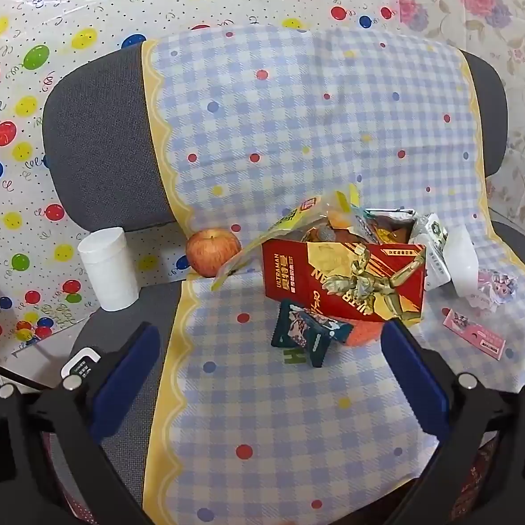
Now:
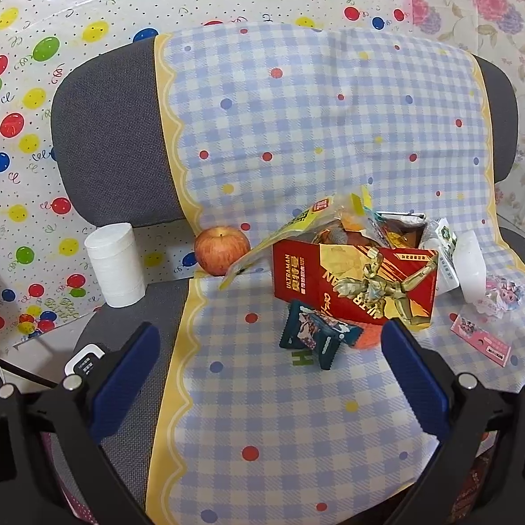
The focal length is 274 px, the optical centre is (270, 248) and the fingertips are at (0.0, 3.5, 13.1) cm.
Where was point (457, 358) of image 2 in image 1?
[451, 353]
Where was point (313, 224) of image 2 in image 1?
[301, 222]
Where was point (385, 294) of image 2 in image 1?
[374, 290]
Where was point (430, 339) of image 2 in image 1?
[423, 334]
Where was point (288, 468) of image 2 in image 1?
[282, 466]
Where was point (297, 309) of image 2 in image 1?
[288, 308]
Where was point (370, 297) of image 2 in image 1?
[359, 294]
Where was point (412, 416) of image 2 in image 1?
[407, 412]
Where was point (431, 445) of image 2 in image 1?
[427, 442]
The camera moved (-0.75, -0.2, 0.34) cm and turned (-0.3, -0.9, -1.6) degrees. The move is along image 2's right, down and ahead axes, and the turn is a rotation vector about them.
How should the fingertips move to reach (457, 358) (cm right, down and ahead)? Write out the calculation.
In image 1: (451, 353)
Lens distortion: too large to triangulate
Depth ≈ 23.5 cm
Right of the camera ≈ 20.8 cm
Down from the camera ≈ 12.3 cm
From the fingertips = (right, down, depth) − fingertips = (20.8, 12.3, 23.5) − (0.0, 3.5, 13.1) = (20.8, 8.8, 10.4) cm
Between the fingers? no
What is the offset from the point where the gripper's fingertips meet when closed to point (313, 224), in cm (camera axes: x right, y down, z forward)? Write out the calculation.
In image 1: (301, 222)
Lens distortion: small
Corrected for the turn = (301, 222) rotated by (0.3, 0.9, 1.6) degrees = (306, 221)
Parallax in x = 306 − 313 = -7 px, too small to triangulate
Depth ≈ 29.1 cm
Right of the camera ≈ 4.7 cm
Down from the camera ≈ -2.7 cm
From the fingertips = (right, down, depth) − fingertips = (4.7, -2.7, 29.1) − (0.0, 3.5, 13.1) = (4.7, -6.2, 16.0) cm
Between the fingers? no
